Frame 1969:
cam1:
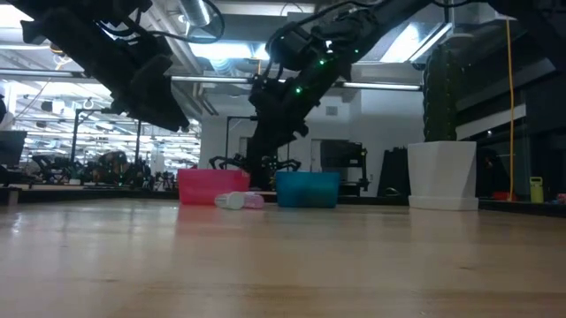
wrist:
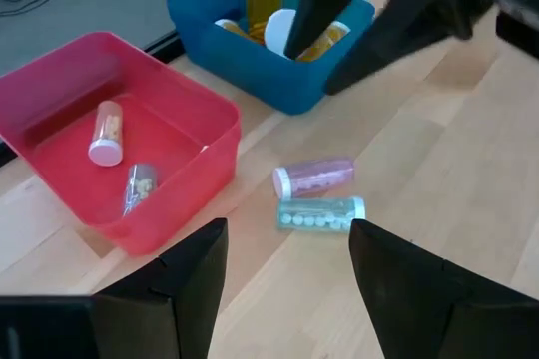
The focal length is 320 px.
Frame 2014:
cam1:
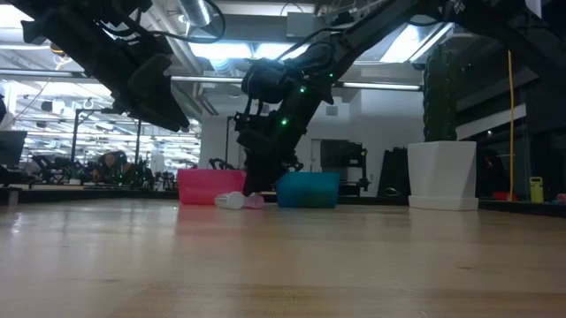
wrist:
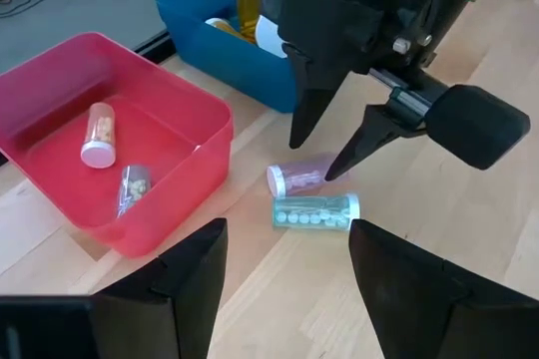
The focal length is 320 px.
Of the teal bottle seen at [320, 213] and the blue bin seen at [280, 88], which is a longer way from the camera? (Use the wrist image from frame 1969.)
The blue bin
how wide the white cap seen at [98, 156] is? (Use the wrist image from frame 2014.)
1.1 inches
